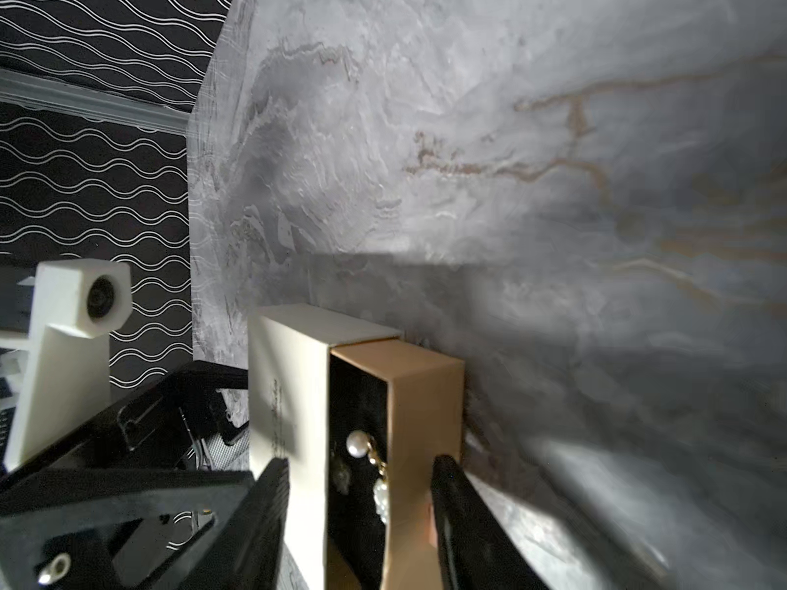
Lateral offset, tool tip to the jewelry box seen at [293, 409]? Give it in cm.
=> Around 3.0 cm left.
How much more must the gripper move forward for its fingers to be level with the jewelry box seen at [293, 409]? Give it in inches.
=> 1.6 in ahead.
